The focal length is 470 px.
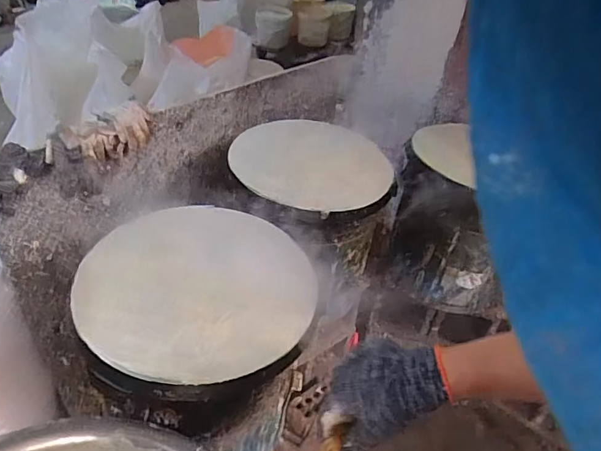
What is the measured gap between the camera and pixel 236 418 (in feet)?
2.50

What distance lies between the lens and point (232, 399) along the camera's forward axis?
2.262 feet

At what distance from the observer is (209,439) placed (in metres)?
0.76

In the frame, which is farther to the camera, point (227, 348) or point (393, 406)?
point (227, 348)

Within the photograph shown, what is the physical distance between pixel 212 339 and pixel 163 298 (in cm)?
11.0

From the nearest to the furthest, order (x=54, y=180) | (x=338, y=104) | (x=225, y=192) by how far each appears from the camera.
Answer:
(x=54, y=180) → (x=225, y=192) → (x=338, y=104)

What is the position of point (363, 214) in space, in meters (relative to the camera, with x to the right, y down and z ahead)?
(0.140, -0.024, 1.032)

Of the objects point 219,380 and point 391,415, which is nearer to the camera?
point 391,415

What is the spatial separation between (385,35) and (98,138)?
100.3 cm

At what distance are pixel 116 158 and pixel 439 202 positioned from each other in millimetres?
799

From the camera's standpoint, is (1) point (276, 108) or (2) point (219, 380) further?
(1) point (276, 108)

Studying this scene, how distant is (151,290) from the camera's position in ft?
2.37

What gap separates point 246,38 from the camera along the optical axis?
2689mm

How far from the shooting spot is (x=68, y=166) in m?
1.03

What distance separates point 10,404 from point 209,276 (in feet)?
2.69

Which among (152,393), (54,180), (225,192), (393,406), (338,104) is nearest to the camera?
(393,406)

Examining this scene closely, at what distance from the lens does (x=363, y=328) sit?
154.9 cm

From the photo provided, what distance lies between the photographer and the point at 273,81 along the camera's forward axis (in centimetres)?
145.0

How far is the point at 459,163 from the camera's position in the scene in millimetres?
1173

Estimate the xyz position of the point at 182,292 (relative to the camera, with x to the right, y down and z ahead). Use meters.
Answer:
(-0.186, 0.105, 0.733)

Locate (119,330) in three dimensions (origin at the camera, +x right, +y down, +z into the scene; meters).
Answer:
(-0.262, 0.152, 0.672)

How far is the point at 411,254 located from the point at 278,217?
20.48 inches

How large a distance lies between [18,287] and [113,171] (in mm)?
342
